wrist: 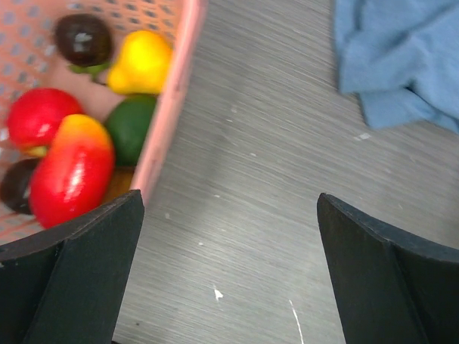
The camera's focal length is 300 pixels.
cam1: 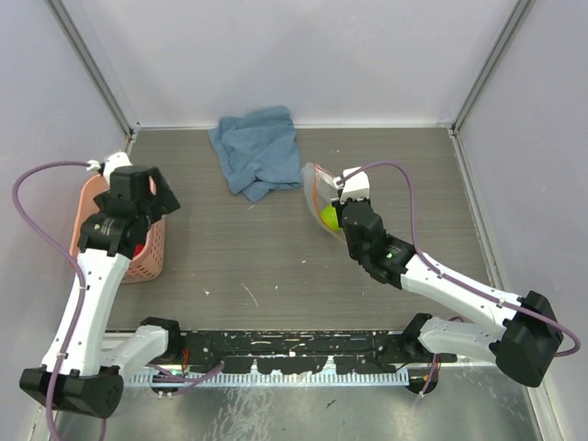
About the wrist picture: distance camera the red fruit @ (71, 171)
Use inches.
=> 10.7 inches.
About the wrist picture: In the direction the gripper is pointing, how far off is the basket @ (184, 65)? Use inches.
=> 5.0 inches.
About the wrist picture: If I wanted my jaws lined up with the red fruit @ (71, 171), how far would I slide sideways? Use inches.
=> 5.8 inches left.
